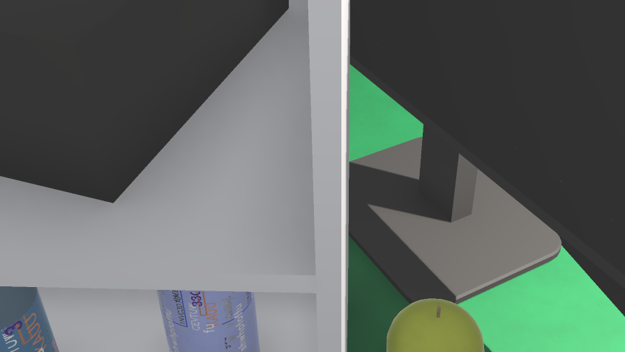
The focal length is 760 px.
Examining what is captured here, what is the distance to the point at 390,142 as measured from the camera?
0.862m

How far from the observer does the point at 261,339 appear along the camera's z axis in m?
0.625

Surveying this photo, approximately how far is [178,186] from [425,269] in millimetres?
404

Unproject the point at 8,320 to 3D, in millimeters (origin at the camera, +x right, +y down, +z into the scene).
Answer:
(-200, 95, 497)

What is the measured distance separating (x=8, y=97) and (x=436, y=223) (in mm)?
505

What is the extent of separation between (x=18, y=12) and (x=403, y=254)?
1.563 feet

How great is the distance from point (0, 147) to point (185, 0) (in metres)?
0.101

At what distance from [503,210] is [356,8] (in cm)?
24.7

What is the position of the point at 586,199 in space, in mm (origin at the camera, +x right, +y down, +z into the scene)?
(195, 17, 539)

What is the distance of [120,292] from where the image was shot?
672 millimetres

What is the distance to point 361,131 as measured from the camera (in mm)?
880

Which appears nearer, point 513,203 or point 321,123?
point 321,123

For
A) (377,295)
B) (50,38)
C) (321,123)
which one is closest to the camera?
(321,123)

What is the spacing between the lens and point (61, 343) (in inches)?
24.69

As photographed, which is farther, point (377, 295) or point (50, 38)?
point (377, 295)

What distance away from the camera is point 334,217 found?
0.259 m

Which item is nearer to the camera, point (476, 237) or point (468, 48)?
point (468, 48)

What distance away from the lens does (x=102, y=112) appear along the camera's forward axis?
291 millimetres

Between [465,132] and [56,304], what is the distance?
385 mm

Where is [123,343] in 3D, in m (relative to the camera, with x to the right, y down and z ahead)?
(-0.156, 0.139, 0.625)

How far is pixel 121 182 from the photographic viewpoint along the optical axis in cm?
31.5

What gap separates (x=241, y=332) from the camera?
0.547 meters

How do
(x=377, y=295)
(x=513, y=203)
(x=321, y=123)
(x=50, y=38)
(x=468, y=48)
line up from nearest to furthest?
(x=321, y=123) < (x=50, y=38) < (x=468, y=48) < (x=377, y=295) < (x=513, y=203)
